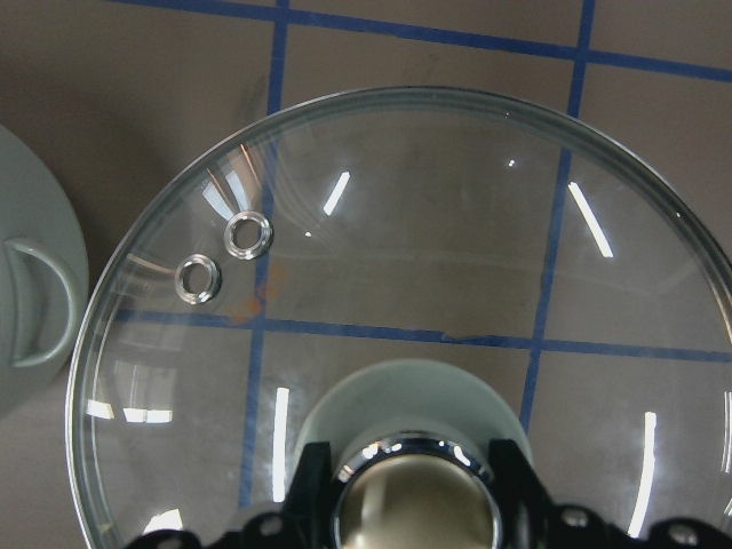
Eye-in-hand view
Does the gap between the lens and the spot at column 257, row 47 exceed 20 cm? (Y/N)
Y.
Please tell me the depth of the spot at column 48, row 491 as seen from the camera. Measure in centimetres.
Around 43.4 cm.
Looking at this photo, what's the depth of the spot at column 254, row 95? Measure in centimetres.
Around 39.6 cm.
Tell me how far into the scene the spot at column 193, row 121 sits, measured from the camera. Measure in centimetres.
Around 39.5 cm.
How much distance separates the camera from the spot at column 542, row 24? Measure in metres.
Around 0.406 m.
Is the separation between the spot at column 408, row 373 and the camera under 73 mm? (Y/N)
N.
